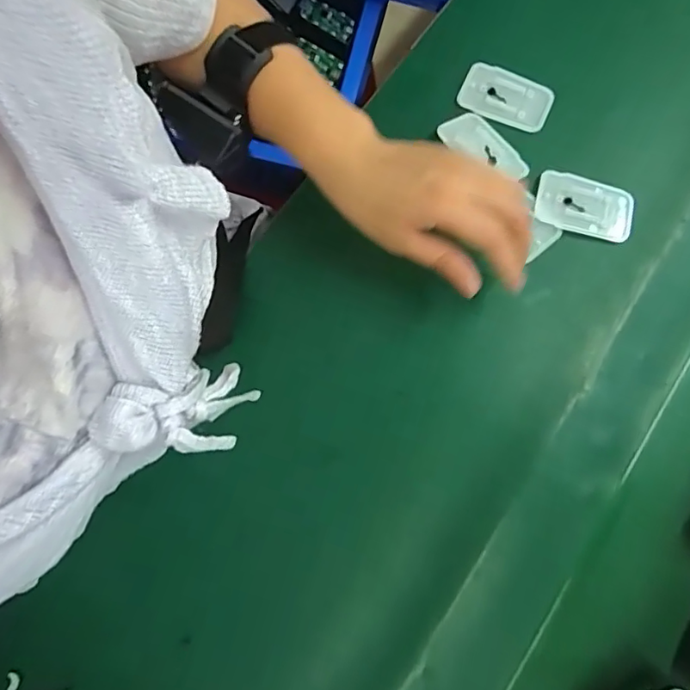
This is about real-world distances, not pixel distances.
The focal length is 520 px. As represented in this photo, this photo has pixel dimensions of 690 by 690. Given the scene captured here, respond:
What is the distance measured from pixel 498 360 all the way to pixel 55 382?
266 millimetres

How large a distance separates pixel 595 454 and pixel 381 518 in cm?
14.9

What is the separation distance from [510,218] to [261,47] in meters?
0.19

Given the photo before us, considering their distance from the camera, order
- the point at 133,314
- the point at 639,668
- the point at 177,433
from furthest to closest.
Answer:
the point at 639,668 → the point at 177,433 → the point at 133,314

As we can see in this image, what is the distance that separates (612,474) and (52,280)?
0.34 metres

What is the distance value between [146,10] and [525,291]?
288mm

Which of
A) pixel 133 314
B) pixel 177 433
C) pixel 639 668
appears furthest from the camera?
pixel 639 668

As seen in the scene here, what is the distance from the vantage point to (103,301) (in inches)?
7.88

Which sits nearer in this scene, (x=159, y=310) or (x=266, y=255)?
(x=159, y=310)

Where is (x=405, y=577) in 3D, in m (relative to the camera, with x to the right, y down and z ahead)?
(0.041, 0.148, 0.359)

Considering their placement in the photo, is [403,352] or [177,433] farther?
[403,352]

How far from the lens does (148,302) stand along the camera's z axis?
0.692ft

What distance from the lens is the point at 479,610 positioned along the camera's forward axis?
1.133 ft

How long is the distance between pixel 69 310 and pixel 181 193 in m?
0.06

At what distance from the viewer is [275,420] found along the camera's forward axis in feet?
1.25

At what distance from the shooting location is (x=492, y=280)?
360 mm

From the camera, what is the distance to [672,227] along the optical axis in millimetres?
361

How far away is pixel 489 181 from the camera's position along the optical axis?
292 mm

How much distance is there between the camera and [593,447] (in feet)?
1.14

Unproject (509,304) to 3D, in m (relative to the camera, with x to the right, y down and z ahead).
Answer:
(0.117, -0.030, 0.360)

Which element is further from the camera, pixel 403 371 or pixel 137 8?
pixel 403 371

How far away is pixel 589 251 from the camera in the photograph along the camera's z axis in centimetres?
36.2

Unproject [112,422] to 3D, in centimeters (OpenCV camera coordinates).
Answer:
(-9.0, 2.8, 21.4)
